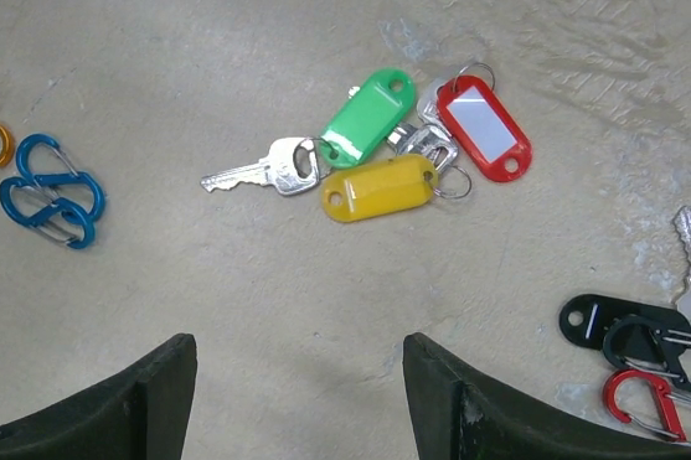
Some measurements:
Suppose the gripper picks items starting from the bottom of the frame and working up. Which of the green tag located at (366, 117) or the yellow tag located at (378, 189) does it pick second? the green tag
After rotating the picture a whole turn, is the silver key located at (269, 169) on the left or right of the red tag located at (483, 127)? left
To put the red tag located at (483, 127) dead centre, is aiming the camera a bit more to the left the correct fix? no
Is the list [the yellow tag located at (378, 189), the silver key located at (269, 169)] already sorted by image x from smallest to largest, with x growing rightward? no
